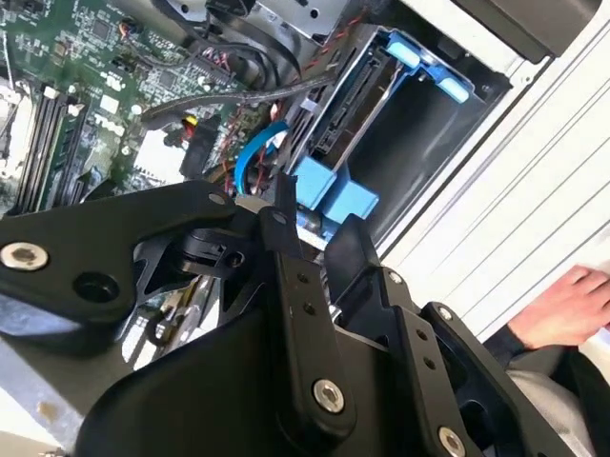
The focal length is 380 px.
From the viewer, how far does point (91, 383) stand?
0.06 metres

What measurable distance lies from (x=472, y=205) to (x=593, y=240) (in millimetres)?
150

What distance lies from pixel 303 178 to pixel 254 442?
16.5 cm

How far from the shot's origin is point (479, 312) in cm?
46.3

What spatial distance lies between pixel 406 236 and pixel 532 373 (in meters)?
0.48

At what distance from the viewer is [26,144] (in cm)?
34.1

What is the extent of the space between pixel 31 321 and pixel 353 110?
6.81 inches

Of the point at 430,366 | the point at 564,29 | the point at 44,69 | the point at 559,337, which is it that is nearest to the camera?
the point at 430,366

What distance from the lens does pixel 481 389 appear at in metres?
0.10

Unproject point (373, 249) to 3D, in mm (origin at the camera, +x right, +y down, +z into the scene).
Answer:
(25, 8, 138)

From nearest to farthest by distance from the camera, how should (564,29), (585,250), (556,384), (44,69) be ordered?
1. (564,29)
2. (44,69)
3. (585,250)
4. (556,384)

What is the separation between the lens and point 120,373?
0.218ft

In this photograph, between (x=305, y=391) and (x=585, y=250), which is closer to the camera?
(x=305, y=391)

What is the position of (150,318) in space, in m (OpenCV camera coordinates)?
(-0.171, 0.102, 0.418)

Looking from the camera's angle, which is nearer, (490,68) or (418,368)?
(418,368)

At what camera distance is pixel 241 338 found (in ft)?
0.25

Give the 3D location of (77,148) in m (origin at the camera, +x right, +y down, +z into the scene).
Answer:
(-0.208, -0.072, 0.343)

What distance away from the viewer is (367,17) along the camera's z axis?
0.694ft

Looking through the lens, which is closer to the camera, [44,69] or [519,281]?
[44,69]

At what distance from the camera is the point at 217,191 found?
0.12 m

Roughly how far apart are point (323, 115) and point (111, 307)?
0.549 feet

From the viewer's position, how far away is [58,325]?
61 mm

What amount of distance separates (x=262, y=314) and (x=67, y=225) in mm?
45
